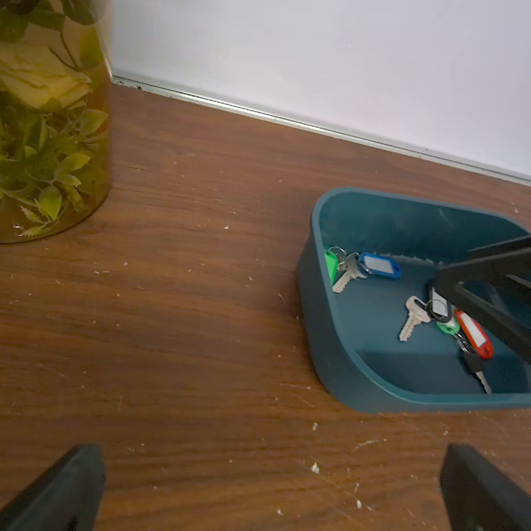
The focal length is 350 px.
To line up with the pale-tagged key at (416, 307), the gripper should sidestep right.
Looking at the image, the pale-tagged key at (416, 307) is positioned relative to the dark teal plastic storage box at (356, 226) in this vertical direction: down.
To line up with the dark teal plastic storage box at (356, 226), the gripper should sidestep right.
